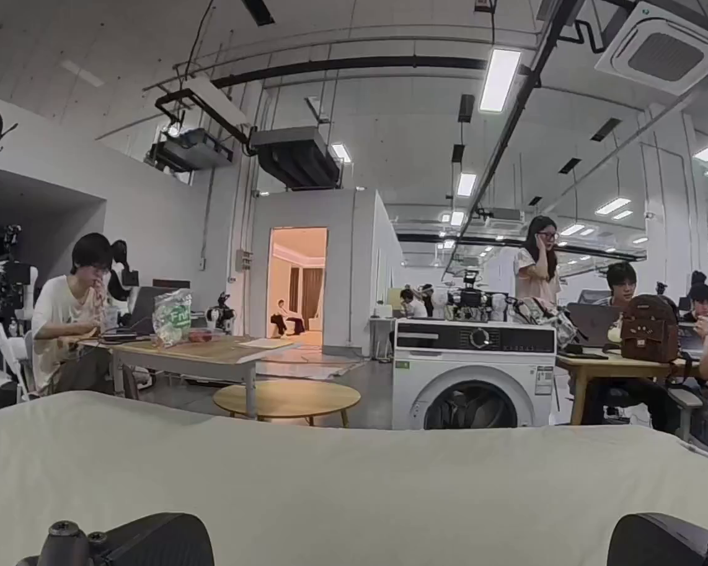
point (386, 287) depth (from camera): 6.93 metres
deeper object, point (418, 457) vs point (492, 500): Point (418, 457)
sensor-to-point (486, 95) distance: 3.59 metres
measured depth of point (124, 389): 1.45 metres
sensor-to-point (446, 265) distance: 7.14 metres
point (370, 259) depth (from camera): 6.15 metres
